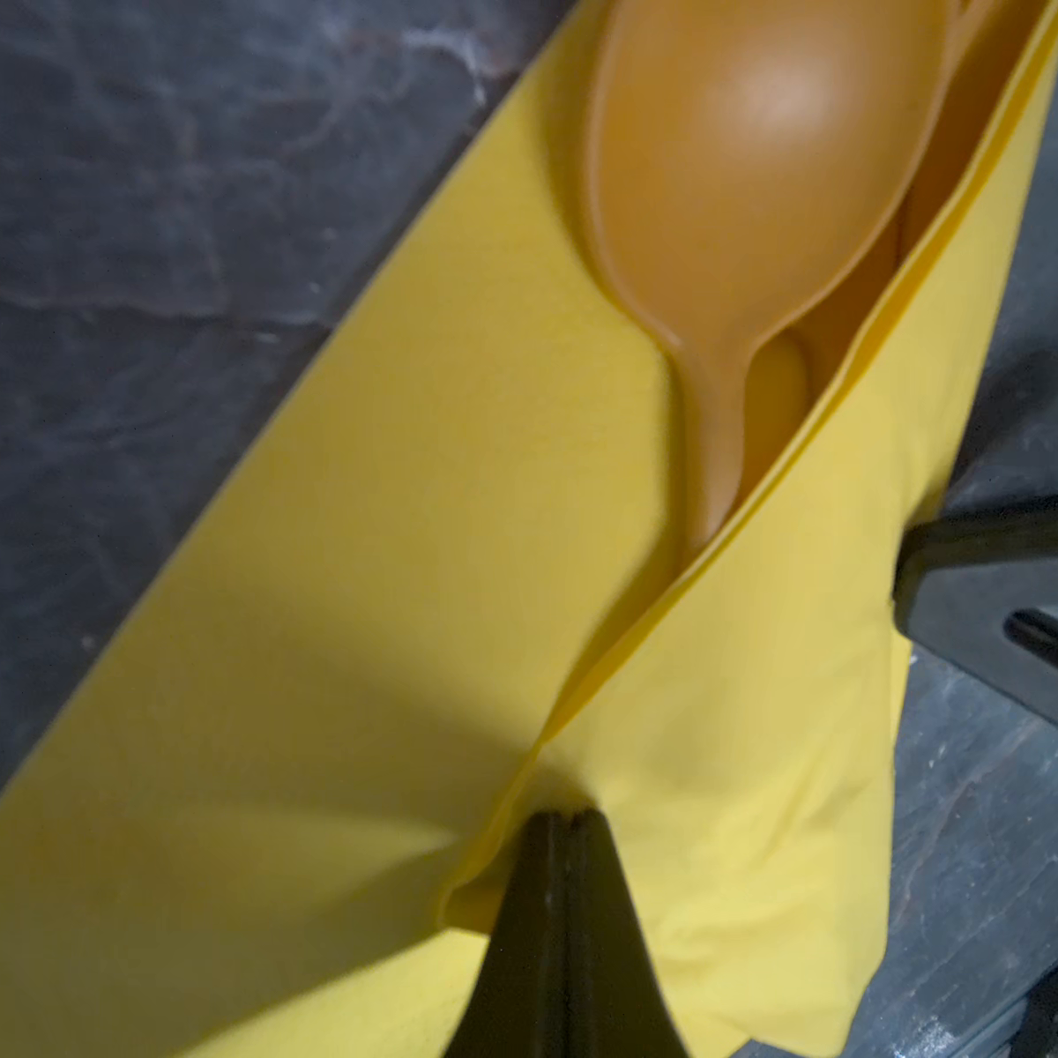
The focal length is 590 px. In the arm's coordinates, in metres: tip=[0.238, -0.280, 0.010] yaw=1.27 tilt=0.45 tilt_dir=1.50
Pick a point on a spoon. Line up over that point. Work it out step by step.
Spoon: pixel (765, 108)
Spot straight below the gripper: (550, 840)
Error right in the picture ≈ 0.020 m
Error up in the picture ≈ 0.095 m
Picture right, in the arm's axes = (cos(yaw), sin(yaw)) = (cos(1.27), sin(1.27)) = (0.296, 0.955)
Picture up, in the arm's axes = (-sin(yaw), cos(yaw)) = (-0.955, 0.296)
Move = error right * picture right + error up * picture up = 0.020 * (0.296, 0.955) + 0.095 * (-0.955, 0.296) = (-0.085, 0.047) m
Goal = tip + move = (0.238, -0.280) + (-0.085, 0.047) = (0.153, -0.233) m
Distance to move = sqrt((-0.085)^2 + 0.047^2) = 0.097 m
Lined up before the move (within 0.02 m)? 0.097 >= 0.02, so no
